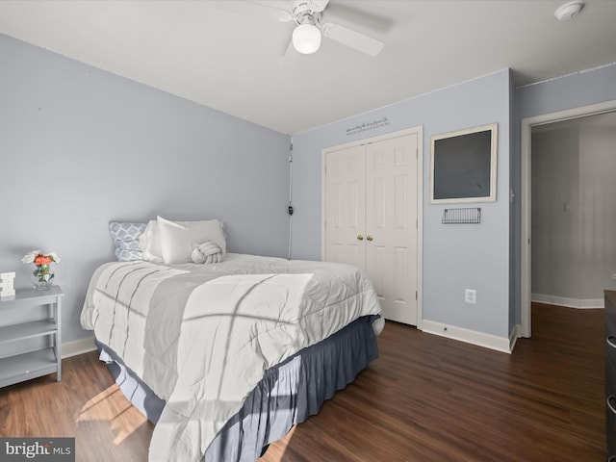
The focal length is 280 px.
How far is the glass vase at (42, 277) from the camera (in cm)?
207.0
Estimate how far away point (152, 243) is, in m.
2.508
